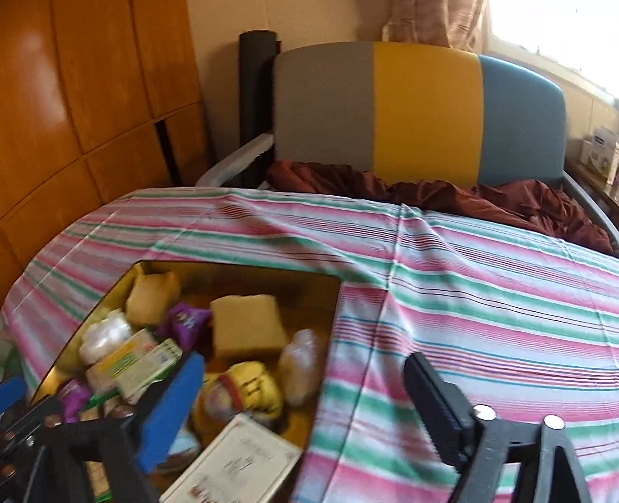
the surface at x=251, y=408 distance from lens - 171 mm
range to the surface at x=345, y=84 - 827 mm
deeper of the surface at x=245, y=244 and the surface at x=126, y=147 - The surface at x=126, y=147
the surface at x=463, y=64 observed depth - 665 mm
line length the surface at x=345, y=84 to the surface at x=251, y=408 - 968 mm
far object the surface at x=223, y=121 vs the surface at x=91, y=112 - The surface at x=223, y=121
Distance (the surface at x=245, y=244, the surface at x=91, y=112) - 840 mm
